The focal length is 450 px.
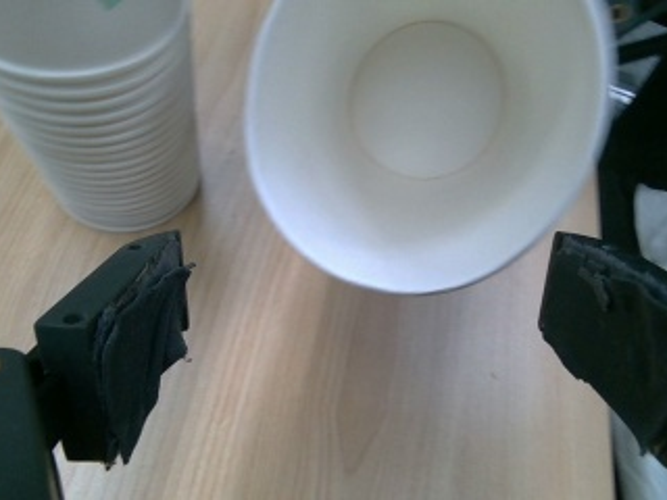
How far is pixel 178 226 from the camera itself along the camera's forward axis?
0.221m

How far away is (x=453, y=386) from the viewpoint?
8.58 inches

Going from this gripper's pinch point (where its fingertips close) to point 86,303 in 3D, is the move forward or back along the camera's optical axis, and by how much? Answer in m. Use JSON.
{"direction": "back", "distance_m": 0.045}

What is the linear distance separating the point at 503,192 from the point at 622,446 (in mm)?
191

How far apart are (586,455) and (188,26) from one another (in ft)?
0.833

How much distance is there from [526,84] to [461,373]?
0.145m

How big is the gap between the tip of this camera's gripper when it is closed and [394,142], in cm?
5.0

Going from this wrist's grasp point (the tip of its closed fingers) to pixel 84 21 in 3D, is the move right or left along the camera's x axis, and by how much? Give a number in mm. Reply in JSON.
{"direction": "left", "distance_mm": 72}

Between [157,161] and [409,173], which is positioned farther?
[157,161]

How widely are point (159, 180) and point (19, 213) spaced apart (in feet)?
0.249

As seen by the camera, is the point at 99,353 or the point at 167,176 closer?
the point at 99,353

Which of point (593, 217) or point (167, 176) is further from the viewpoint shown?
point (593, 217)

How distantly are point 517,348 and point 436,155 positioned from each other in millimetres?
139

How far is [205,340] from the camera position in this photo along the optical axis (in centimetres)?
20.2

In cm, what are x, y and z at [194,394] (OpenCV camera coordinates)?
(-6.0, 6.2, 19.2)

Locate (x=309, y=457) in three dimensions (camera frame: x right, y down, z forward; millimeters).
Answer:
(-10, 88, 192)

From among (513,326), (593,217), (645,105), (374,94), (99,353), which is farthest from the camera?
(645,105)

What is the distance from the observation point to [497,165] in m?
0.127

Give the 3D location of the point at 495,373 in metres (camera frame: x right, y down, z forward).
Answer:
(0.079, 0.061, 0.225)

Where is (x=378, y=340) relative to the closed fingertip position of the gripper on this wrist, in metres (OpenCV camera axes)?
(0.016, 0.036, 0.106)

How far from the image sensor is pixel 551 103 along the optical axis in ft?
0.370

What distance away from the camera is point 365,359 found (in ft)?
0.703

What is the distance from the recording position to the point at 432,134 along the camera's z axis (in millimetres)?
138

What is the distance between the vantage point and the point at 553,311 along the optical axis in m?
0.098

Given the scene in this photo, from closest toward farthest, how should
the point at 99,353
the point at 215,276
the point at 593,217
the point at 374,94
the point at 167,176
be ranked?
the point at 99,353
the point at 374,94
the point at 167,176
the point at 215,276
the point at 593,217

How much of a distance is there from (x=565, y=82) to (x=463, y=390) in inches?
6.07

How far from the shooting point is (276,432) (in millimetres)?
193
